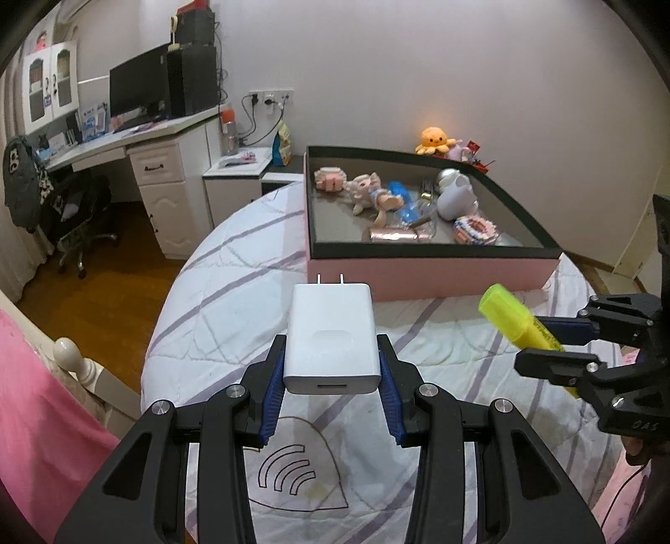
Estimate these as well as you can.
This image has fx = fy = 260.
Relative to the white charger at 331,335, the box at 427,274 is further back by 8.9 centimetres.
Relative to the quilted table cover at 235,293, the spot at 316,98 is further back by 90.9 centimetres.
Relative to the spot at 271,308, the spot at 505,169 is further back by 103.8 centimetres.
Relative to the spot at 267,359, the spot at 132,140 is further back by 66.0 centimetres.
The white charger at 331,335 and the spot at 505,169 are 172.1 centimetres apart.
